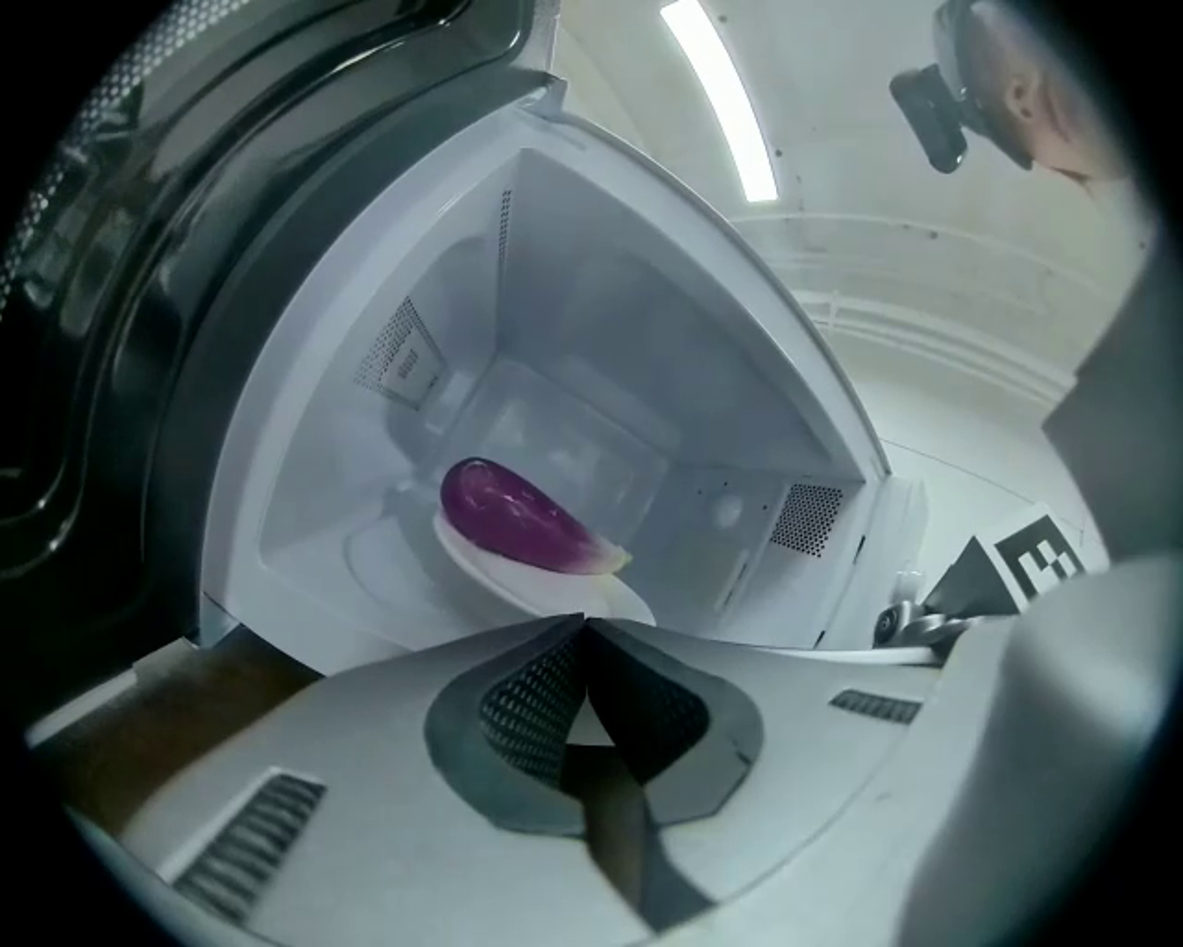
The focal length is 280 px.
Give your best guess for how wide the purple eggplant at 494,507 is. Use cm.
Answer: 4.0 cm
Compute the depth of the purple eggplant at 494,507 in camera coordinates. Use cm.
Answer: 14.6 cm
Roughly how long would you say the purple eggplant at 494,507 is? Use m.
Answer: 0.109 m
